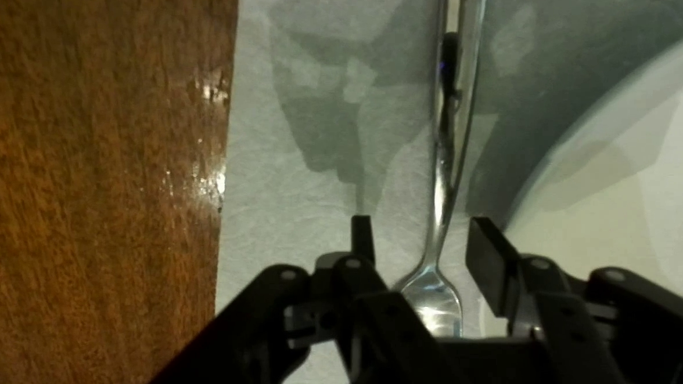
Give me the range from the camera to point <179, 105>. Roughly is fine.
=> Point <179, 105> appears at a camera distance of 6 inches.
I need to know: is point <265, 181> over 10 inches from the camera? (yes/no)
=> no
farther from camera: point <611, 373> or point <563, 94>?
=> Seen from the camera, of point <611, 373> and point <563, 94> the further one is point <563, 94>.
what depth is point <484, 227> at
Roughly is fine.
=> As far as I can tell, point <484, 227> is 6 inches from the camera.
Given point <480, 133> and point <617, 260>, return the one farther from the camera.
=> Of point <480, 133> and point <617, 260>, the one sitting further away is point <617, 260>.
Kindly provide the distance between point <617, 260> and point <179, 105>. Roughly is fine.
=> A straight line from point <617, 260> to point <179, 105> would be 8 inches long.
